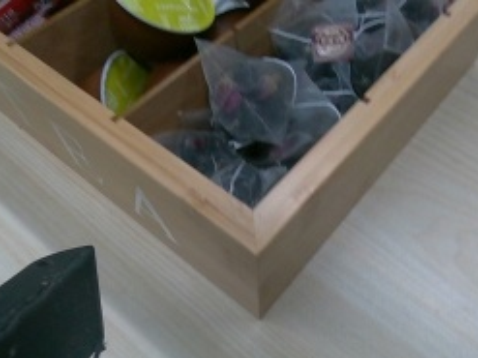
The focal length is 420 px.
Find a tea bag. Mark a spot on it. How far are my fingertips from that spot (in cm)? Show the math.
Where the fingertips would meet: pixel (293, 256), depth ≈ 11.2 cm
Tea bag: pixel (250, 82), depth ≈ 18.7 cm
Ahead = object depth - fingertip depth = 18.7 - 11.2 = 7.5 cm
Right of the fingertips ≈ -1.3 cm
Down from the fingertips ≈ -7.3 cm
Straight-line distance = √(ahead² + right² + down²) = √(7.5² + (-1.3)² + (-7.3)²) = 10.5 cm
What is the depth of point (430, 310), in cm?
20.3
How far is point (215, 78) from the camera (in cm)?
18.1
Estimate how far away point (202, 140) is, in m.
0.20
